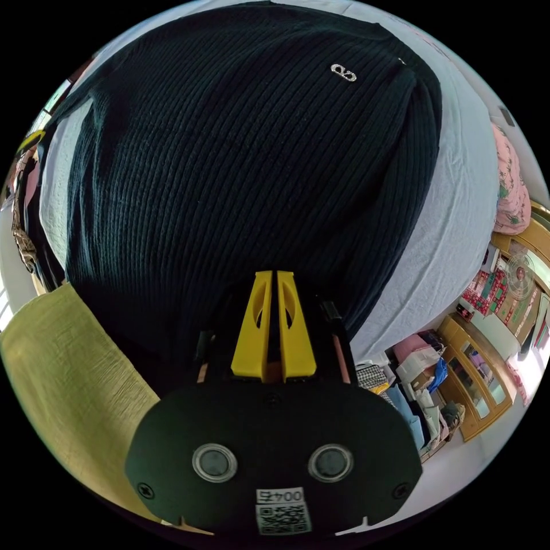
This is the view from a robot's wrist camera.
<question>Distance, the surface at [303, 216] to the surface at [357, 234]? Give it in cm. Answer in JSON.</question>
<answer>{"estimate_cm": 6.5}</answer>
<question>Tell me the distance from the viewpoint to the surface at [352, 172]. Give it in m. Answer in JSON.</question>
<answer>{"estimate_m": 0.131}</answer>
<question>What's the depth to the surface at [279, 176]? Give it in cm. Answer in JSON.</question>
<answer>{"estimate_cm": 13.1}</answer>
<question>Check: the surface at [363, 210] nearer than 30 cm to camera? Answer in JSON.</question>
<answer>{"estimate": true}</answer>
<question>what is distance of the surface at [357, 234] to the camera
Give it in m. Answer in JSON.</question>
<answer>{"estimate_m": 0.161}</answer>
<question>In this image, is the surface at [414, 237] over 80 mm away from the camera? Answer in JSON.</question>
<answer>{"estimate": true}</answer>
